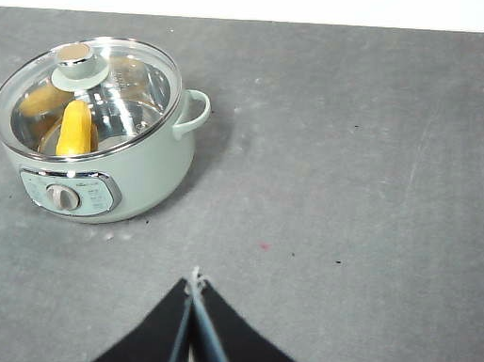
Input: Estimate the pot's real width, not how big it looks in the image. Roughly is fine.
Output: It measures about 22 cm.
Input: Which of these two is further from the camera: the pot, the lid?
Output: The lid is more distant.
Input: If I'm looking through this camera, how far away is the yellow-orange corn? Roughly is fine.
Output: Looks like 56 cm.
